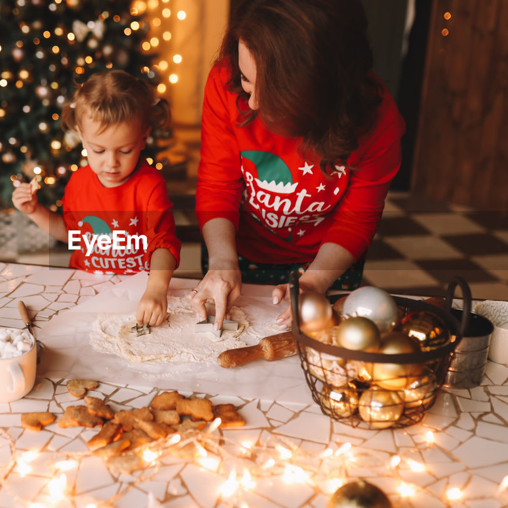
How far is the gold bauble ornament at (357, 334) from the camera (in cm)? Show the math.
Endpoints: (336, 335), (380, 335)
Actual size ≈ 5.8 cm
Apparent size = 380 − 336 = 44 px
Focal length ≈ 580 px
Depth = focal length × actual size ÷ apparent size = 580 × 5.8 ÷ 44 = 76.5 cm
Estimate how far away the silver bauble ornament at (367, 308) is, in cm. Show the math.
Endpoints: (345, 299), (396, 321)
Actual size ≈ 8.0 cm
Apparent size = √((396 − 345)² + (321 − 299)²) = 56 px
Depth = focal length × actual size ÷ apparent size = 580 × 8.0 ÷ 56 = 82.9 cm
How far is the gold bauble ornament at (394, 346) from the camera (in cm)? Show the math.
Endpoints: (397, 331), (397, 390)
Actual size ≈ 7.9 cm
Apparent size = 390 − 331 = 59 px
Depth = focal length × actual size ÷ apparent size = 580 × 7.9 ÷ 59 = 77.7 cm
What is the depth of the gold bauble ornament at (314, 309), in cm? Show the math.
Endpoints: (312, 291), (312, 332)
Actual size ≈ 5.8 cm
Apparent size = 332 − 291 = 41 px
Depth = focal length × actual size ÷ apparent size = 580 × 5.8 ÷ 41 = 82.0 cm
